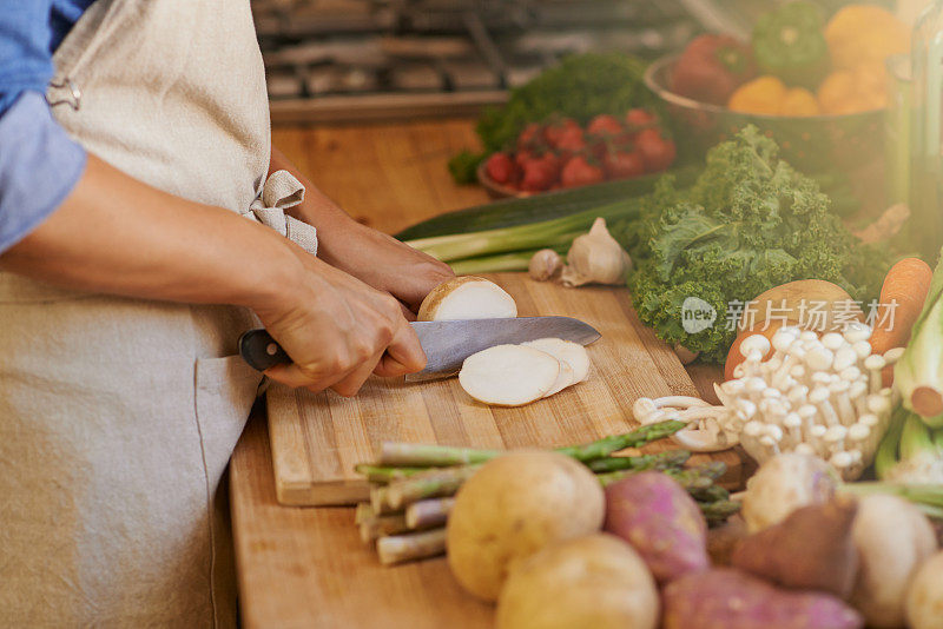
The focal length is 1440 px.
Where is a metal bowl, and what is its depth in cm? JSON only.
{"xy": [787, 131], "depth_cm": 156.8}
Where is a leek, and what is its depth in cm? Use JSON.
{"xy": [522, 234], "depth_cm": 146.3}
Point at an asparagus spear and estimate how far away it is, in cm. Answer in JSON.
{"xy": [476, 457], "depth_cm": 109.3}
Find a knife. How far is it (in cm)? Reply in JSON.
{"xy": [444, 342], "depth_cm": 123.2}
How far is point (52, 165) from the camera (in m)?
1.014
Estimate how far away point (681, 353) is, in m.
1.289
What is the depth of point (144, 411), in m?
1.134
